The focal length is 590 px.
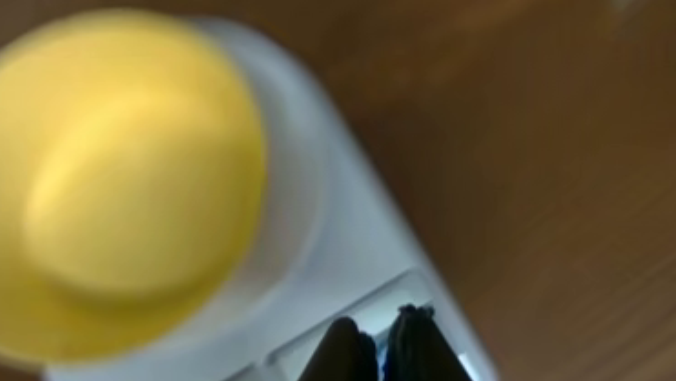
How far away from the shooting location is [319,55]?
29.8 cm

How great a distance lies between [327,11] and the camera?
30.4 centimetres

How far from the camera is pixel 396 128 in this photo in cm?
28.4

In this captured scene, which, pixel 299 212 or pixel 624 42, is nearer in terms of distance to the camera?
pixel 299 212

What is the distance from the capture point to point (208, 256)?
9.10 inches

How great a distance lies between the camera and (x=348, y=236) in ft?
0.816

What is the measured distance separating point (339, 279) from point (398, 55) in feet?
0.390

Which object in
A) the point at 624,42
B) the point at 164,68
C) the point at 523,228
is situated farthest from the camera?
the point at 624,42

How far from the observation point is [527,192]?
0.270 metres

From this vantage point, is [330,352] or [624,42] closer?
[330,352]

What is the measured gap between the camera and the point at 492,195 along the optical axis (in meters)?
0.271

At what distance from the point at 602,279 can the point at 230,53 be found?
191 mm

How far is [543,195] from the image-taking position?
269mm

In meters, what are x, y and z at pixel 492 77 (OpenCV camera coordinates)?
(0.077, -0.056, 0.287)

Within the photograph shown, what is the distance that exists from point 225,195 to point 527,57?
0.537 ft

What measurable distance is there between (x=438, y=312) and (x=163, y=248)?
111 mm

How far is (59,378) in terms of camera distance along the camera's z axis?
0.245 m

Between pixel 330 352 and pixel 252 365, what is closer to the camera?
pixel 330 352

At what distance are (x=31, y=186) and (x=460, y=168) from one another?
0.594 ft

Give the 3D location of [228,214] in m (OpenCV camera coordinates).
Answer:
(-0.042, 0.009, 0.236)

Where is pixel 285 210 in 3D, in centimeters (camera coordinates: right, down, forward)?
(-2.0, 0.8, 23.8)

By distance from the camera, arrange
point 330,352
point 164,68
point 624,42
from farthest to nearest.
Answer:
point 624,42, point 164,68, point 330,352

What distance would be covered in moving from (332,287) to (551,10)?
181mm
